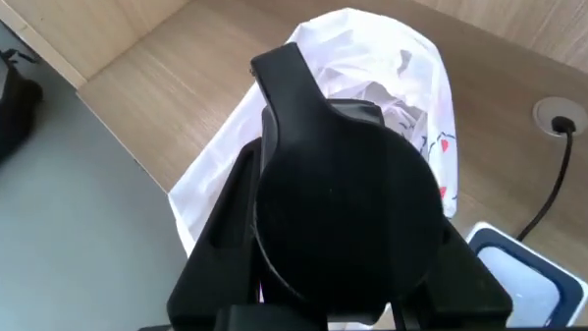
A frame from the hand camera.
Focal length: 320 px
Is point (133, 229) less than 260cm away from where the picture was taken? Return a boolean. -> true
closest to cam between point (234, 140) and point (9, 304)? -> point (234, 140)
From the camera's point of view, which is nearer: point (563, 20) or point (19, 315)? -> point (563, 20)
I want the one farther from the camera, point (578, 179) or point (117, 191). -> point (117, 191)
